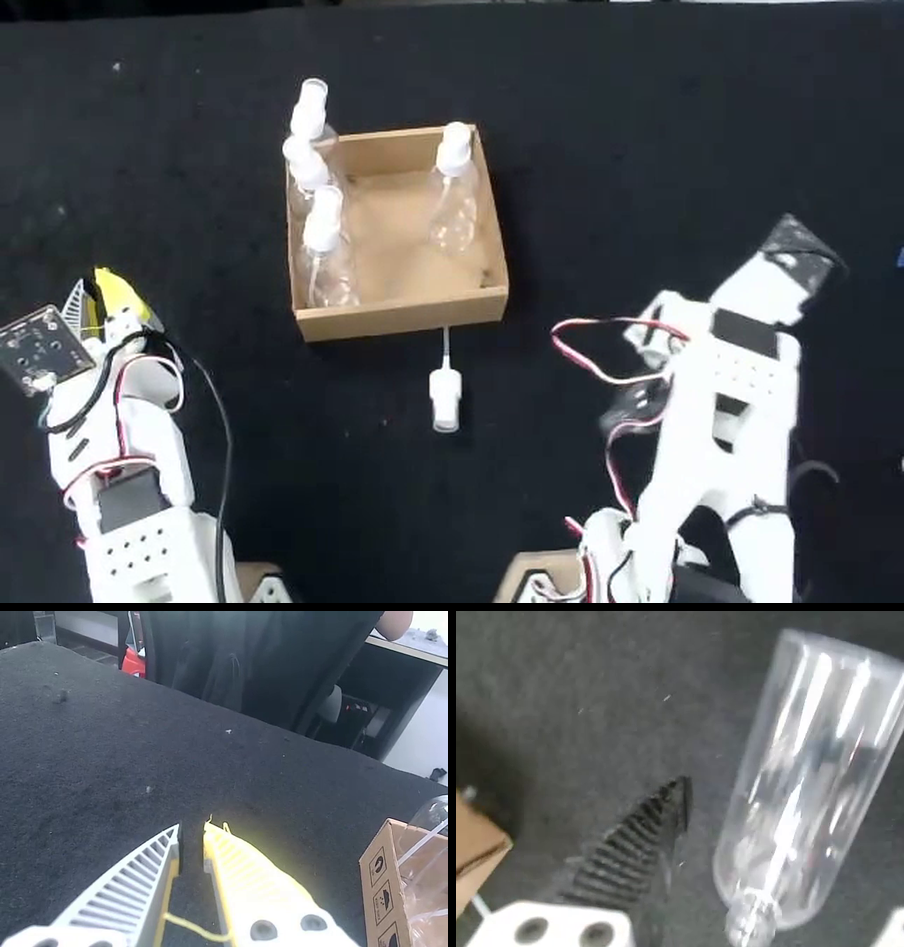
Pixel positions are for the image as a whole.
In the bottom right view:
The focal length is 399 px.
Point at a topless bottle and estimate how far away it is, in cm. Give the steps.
Location: (816, 784)
Edge pixels: (736, 779), (862, 817)
Size in pixels = sqrt((862 - 736)^2 + (817 - 779)^2) = 132 px
Physical size: about 5.4 cm
Depth = focal length * physical size / size in pixels = 399 * 5.4 / 132 = 16.3 cm
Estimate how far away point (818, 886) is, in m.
0.17
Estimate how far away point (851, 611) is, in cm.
15.2
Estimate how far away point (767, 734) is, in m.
0.17
